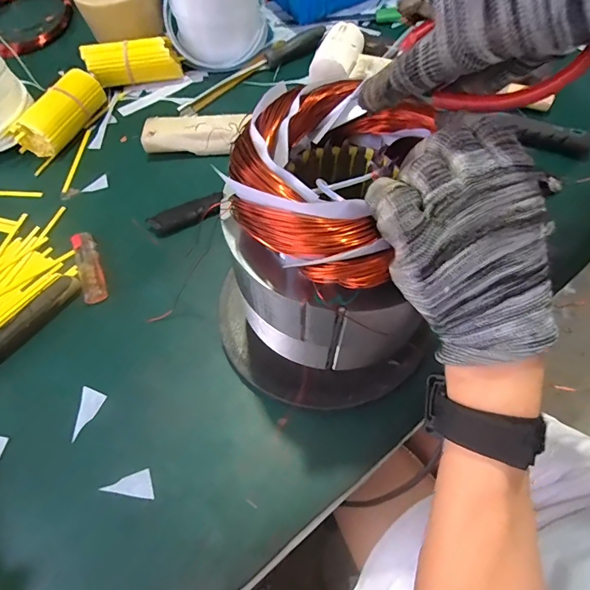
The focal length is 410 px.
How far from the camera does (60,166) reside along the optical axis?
513 mm

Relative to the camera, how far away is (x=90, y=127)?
543 millimetres

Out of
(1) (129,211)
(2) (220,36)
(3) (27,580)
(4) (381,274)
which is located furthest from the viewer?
(2) (220,36)

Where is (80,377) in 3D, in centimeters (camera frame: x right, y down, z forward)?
(-19.6, 7.5, 37.5)

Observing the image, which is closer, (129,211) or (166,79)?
(129,211)

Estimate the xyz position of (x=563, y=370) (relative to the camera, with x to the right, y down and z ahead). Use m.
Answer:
(0.676, 0.190, 1.033)

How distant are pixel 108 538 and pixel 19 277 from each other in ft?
0.910

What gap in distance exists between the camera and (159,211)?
45.0 cm

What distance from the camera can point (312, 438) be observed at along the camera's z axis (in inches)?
13.02

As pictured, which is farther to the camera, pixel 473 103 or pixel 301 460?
pixel 301 460

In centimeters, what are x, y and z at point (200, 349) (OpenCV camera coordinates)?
(-8.7, 5.0, 37.8)

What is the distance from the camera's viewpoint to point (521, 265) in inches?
7.78

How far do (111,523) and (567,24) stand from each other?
1.332 feet

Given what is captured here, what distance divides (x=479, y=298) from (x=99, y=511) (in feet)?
1.043

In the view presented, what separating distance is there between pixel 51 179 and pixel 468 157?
1.618ft

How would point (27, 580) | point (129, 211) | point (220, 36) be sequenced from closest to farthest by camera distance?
point (27, 580)
point (129, 211)
point (220, 36)

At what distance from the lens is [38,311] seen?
15.60 inches

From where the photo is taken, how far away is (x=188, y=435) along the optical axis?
341mm

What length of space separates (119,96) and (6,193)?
203 millimetres

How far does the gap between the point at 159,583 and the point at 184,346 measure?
0.602 feet

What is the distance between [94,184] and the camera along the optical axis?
1.621 ft

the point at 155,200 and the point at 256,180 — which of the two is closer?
the point at 256,180

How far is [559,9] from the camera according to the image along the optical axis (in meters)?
0.153
